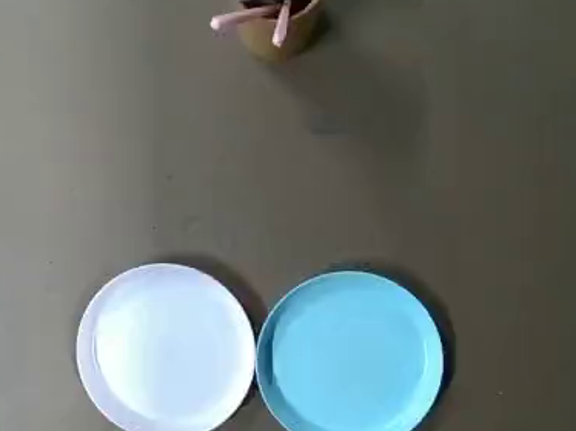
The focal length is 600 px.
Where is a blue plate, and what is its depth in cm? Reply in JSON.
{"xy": [351, 357], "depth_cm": 60.1}
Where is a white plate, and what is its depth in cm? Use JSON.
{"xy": [167, 337], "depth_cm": 61.9}
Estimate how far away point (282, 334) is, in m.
0.60
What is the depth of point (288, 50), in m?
0.56
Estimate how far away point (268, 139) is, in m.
0.59
